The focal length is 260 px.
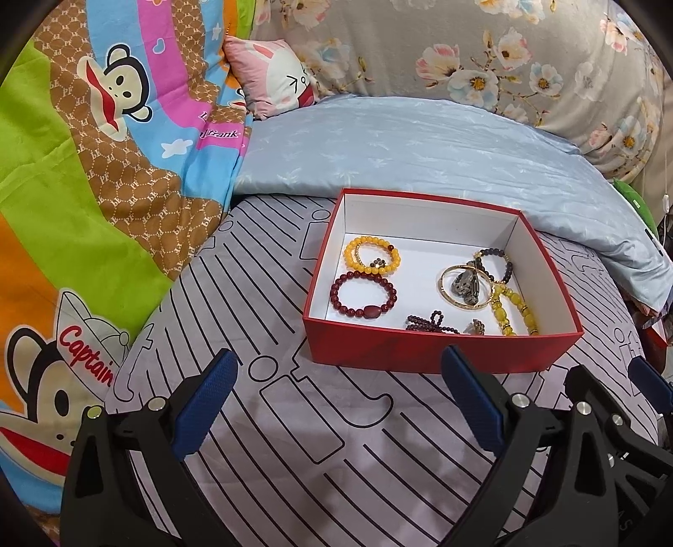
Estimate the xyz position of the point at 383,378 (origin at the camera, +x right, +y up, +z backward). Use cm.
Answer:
(3.8, -8.6, -19.7)

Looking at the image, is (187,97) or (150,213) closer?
(150,213)

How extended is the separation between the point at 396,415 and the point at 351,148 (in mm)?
455

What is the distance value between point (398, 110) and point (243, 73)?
0.541m

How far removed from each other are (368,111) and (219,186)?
1.999 feet

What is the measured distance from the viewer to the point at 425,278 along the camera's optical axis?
0.271 m

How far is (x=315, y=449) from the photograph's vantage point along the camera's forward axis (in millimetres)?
158

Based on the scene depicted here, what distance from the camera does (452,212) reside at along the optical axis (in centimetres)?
28.2

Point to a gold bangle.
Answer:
(465, 287)

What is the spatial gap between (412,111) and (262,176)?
68.0cm

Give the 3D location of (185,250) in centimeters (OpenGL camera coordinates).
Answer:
(-22.9, 3.4, -34.5)

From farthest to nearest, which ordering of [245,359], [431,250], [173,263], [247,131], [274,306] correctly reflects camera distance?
[247,131] > [173,263] > [431,250] > [274,306] > [245,359]

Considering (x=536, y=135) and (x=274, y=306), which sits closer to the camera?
(x=274, y=306)

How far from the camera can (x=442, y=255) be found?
295 mm

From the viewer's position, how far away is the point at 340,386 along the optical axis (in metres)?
0.194

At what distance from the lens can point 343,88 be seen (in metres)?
0.893

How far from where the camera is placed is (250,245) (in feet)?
1.051

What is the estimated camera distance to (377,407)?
7.05 inches
